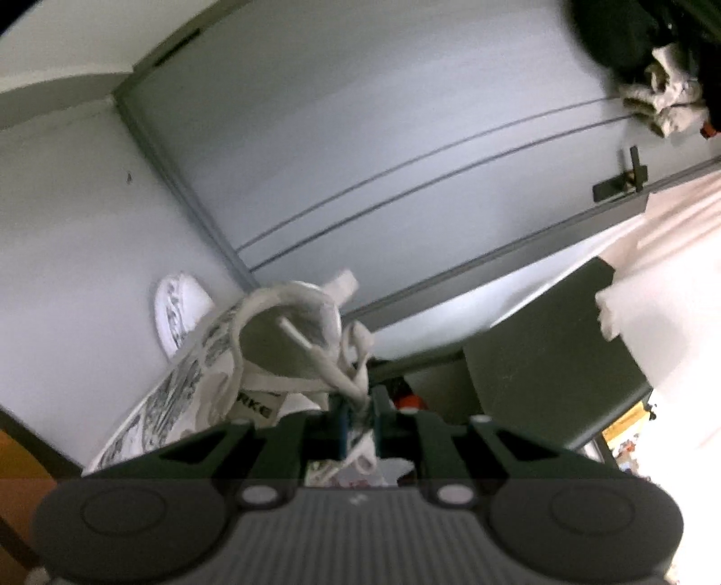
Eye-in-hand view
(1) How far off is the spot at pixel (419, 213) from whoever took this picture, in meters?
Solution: roughly 0.645 m
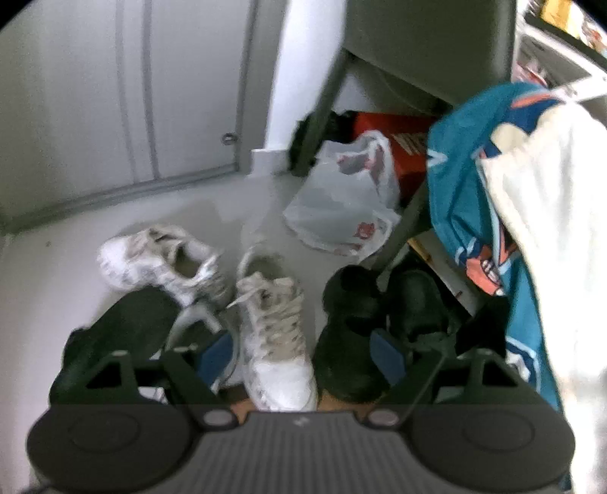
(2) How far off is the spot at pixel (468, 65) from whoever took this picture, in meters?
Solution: roughly 0.252 m
